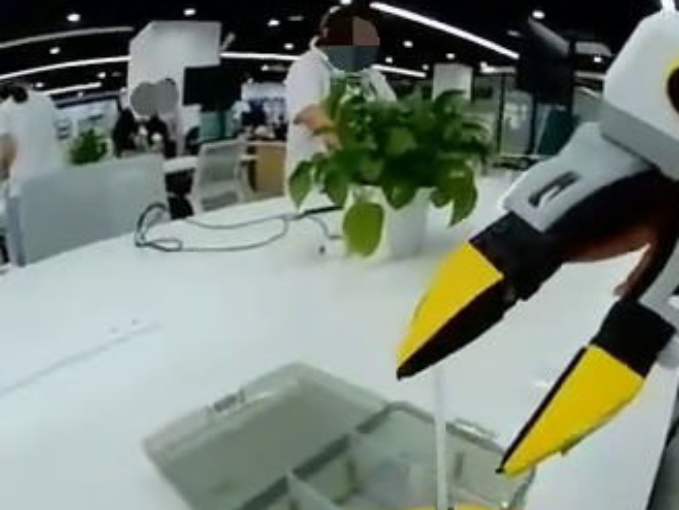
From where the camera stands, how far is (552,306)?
54.3 centimetres

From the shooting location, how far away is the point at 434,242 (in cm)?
84.3

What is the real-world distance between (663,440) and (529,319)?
255 mm

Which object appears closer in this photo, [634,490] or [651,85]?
[651,85]

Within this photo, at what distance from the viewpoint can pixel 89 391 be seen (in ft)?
1.285

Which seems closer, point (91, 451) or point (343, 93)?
point (91, 451)

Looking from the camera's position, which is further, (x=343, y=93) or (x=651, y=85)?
(x=343, y=93)

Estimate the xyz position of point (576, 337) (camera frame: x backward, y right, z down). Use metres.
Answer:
(-0.452, 0.279, 0.094)

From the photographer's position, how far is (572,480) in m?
0.249

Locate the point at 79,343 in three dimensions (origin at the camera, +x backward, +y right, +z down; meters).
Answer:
(-0.492, -0.350, 0.098)

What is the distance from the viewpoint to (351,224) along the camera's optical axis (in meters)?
0.696

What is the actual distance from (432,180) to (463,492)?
52.9 centimetres

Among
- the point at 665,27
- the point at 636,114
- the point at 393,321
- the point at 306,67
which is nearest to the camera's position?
the point at 665,27

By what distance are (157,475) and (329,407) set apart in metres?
0.150

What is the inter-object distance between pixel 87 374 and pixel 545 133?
209.8 centimetres

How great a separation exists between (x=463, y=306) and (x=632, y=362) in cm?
5.6

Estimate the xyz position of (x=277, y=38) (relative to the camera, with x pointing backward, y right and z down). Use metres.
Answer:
(-5.688, -1.025, -3.099)

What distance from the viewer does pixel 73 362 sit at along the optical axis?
448 millimetres

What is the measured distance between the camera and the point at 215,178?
117.84 inches

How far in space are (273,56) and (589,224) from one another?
6.392m

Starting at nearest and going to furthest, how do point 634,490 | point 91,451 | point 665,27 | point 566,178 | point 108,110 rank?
1. point 665,27
2. point 566,178
3. point 634,490
4. point 91,451
5. point 108,110

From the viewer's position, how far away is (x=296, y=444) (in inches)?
11.09

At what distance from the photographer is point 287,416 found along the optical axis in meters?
0.316
